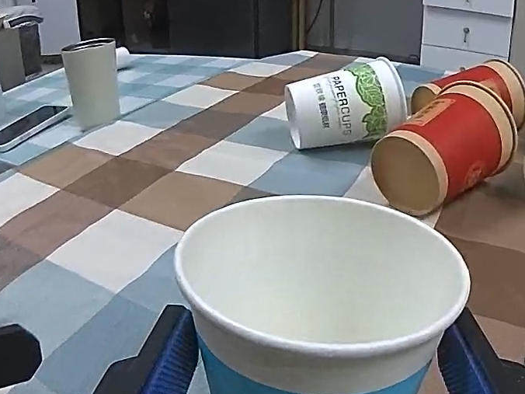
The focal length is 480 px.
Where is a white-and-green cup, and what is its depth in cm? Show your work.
Location: (345, 113)
Opposite edges: (288, 127), (403, 88)
Size in pixels = sqrt((403 - 288)^2 + (127 - 88)^2) = 121 px
Real size: about 9.9 cm
Distance from the camera = focal length * real size / size in pixels = 480 * 9.9 / 121 = 39.3 cm
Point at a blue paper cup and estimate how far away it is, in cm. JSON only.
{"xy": [322, 363], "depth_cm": 9.0}
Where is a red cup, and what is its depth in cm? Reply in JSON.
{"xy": [446, 152], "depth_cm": 29.0}
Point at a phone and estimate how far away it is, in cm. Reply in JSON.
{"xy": [26, 127], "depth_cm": 80.3}
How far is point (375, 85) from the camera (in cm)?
37.7
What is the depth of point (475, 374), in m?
0.090
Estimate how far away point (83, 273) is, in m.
0.256
